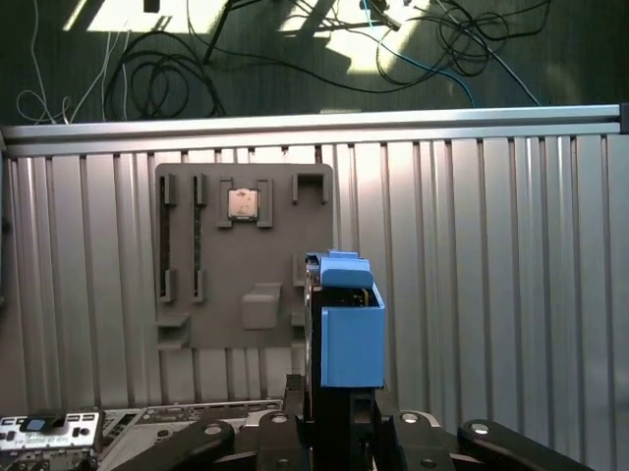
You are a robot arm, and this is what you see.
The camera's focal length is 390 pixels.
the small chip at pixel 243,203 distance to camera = 0.446 meters
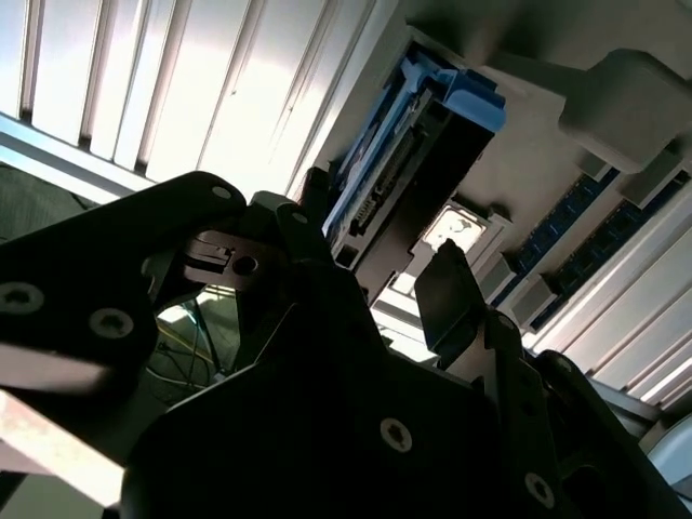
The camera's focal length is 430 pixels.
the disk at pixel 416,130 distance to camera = 0.126 meters
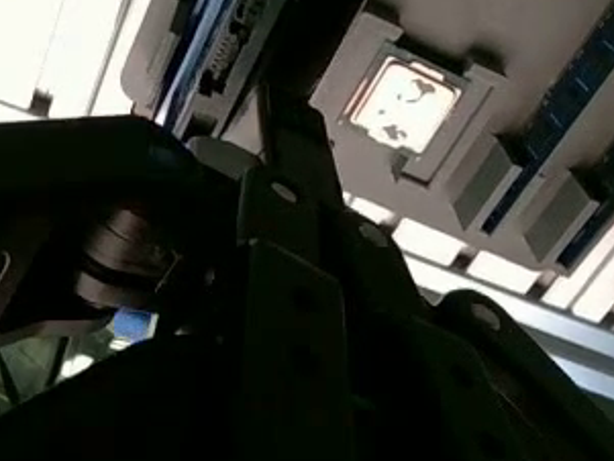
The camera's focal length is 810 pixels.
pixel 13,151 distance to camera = 0.099 meters
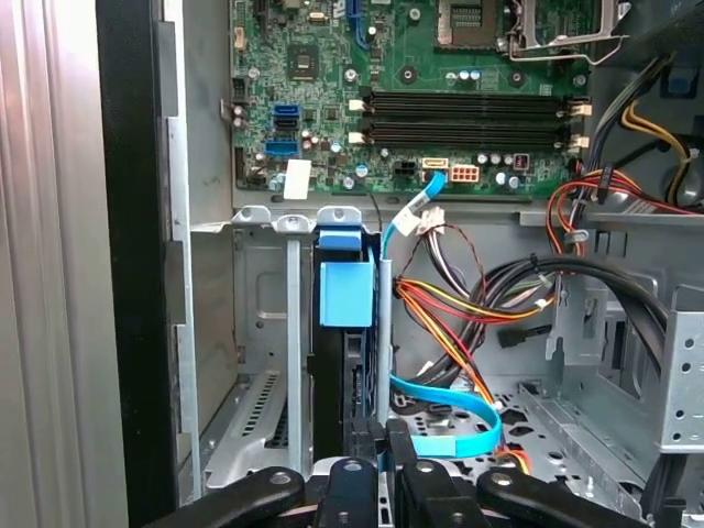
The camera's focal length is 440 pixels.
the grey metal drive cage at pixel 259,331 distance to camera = 0.335 meters
